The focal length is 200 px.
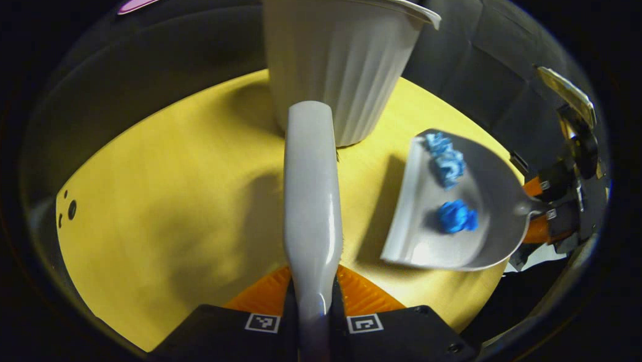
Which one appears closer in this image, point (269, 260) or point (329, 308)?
point (329, 308)

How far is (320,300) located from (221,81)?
522mm

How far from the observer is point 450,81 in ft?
1.38

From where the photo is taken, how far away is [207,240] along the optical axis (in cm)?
21.0

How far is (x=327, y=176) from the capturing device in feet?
0.38

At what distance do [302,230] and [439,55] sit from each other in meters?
0.58

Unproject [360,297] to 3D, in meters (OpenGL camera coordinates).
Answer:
(0.024, -0.077, -0.095)

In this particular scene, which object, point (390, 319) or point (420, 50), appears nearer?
point (390, 319)

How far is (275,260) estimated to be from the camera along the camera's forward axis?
20.9 cm

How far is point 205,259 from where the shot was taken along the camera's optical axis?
19.7 cm

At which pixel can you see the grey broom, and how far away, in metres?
(310, 192), 0.111 metres

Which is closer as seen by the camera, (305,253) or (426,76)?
(305,253)

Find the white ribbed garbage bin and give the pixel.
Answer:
(340, 58)

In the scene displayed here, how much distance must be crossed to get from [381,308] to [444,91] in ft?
2.10

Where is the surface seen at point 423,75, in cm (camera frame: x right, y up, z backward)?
(28.5, 32.7, -41.4)

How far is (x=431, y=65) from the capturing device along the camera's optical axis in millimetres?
382

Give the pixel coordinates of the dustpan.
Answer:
(496, 227)

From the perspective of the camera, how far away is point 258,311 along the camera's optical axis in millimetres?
78

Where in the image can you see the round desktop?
(169,198)

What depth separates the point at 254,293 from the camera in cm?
9.5
